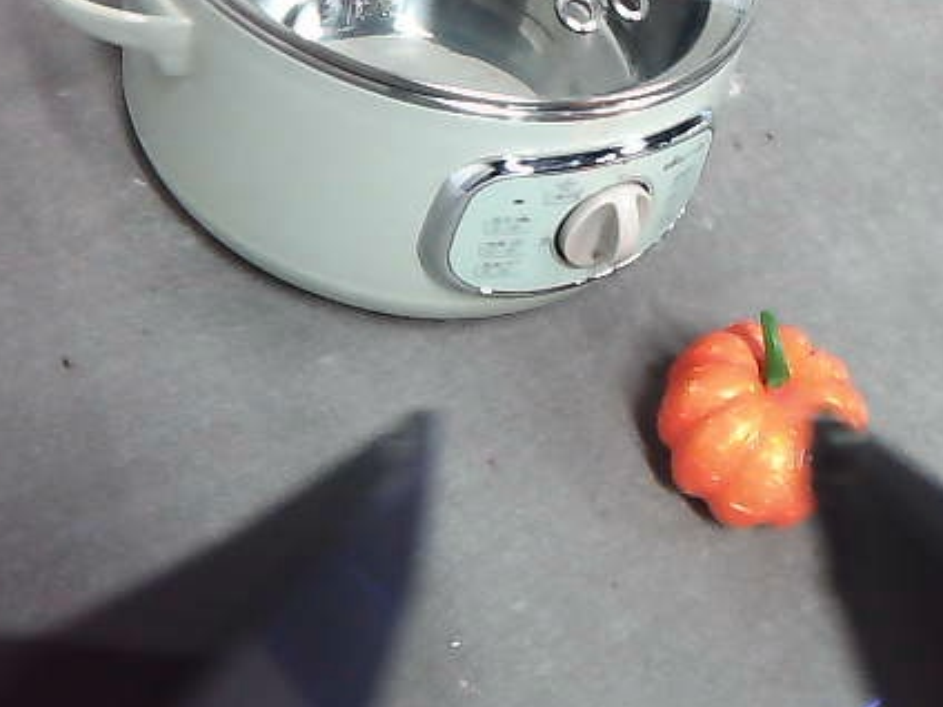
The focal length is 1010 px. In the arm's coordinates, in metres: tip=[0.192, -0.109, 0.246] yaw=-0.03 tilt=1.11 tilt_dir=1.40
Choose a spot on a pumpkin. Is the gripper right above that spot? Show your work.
Pumpkin: pixel (759, 423)
Spot straight below the gripper: below the image
Error right in the image ≈ 0.109 m
Error up in the image ≈ 0.133 m
Image right, in the arm's axes = (cos(yaw), sin(yaw)) = (cos(-0.03), sin(-0.03)) = (1.000, -0.030)
Image up, in the arm's axes = (-sin(yaw), cos(yaw)) = (0.030, 1.000)
Move = error right × image right + error up × image up = 0.109 × (1.000, -0.030) + 0.133 × (0.030, 1.000) = (0.113, 0.130) m
Goal = tip + move = (0.192, -0.109) + (0.113, 0.130) = (0.305, 0.021) m
Distance to move = √(0.113² + 0.130²) = 0.172 m
Lined up (within 0.02 m)? 0.172 ≥ 0.02, so no
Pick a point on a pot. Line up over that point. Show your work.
Pot: pixel (388, 127)
Spot straight below the gripper: below the image
Error right in the image ≈ -0.044 m
Error up in the image ≈ 0.173 m
Image right, in the arm's axes = (cos(yaw), sin(yaw)) = (cos(-0.03), sin(-0.03)) = (1.000, -0.030)
Image up, in the arm's axes = (-sin(yaw), cos(yaw)) = (0.030, 1.000)
Move = error right × image right + error up × image up = -0.044 × (1.000, -0.030) + 0.173 × (0.030, 1.000) = (-0.039, 0.174) m
Goal = tip + move = (0.192, -0.109) + (-0.039, 0.174) = (0.153, 0.065) m
Distance to move = √((-0.039)² + 0.174²) = 0.178 m
Already lined up (within 0.02 m)? 0.178 ≥ 0.02, so no
